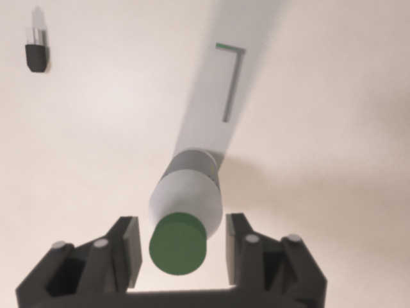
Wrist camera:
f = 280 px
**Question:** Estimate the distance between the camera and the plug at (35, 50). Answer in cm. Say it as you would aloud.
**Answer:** twenty-six centimetres

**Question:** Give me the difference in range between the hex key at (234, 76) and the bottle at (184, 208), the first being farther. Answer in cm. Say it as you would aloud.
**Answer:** eleven centimetres

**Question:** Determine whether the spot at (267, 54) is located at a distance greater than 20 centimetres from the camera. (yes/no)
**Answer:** yes

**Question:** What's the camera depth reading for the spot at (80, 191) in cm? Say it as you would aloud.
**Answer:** thirty centimetres

